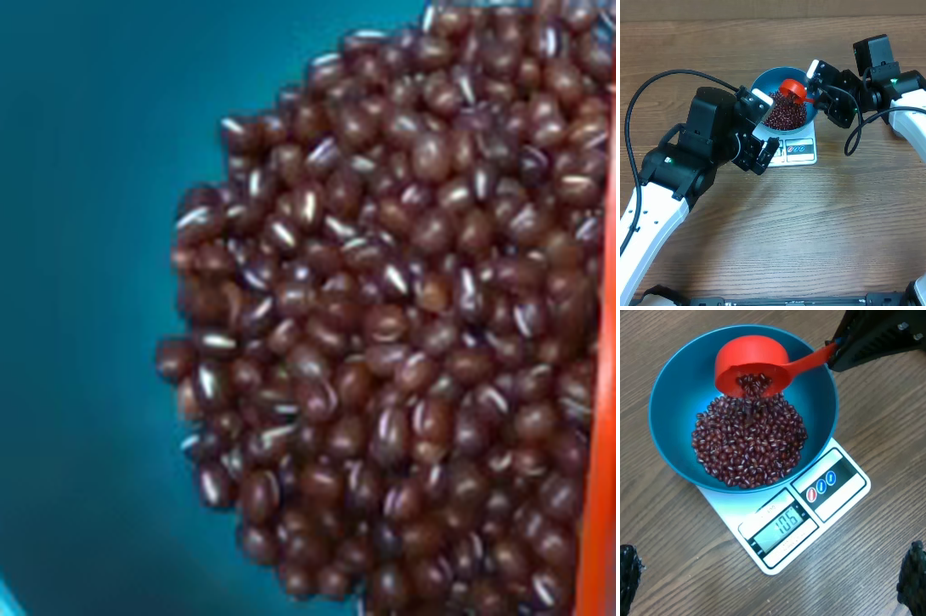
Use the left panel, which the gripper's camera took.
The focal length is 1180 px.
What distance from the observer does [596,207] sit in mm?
192

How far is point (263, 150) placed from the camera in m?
0.208

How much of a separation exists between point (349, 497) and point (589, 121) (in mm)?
76

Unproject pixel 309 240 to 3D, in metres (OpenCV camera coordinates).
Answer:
(0.001, -0.011, 0.198)

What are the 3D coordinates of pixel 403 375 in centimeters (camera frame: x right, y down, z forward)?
(1.5, 1.0, 18.6)

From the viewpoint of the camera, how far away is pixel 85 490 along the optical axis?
0.554 ft

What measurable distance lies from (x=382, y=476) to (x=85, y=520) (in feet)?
0.149

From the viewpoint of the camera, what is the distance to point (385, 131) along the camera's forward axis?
0.203m

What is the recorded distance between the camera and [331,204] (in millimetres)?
198

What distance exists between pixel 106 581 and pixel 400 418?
51 mm

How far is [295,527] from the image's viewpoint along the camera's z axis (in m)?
0.189

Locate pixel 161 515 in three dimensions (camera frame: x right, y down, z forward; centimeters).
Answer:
(-2.1, 3.1, 18.2)

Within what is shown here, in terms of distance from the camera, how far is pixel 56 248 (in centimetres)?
18.4

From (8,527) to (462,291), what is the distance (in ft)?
0.251

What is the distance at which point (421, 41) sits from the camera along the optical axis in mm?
212

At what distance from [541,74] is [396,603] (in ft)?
0.308

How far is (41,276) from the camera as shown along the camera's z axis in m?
0.180

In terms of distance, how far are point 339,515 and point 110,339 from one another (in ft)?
0.142
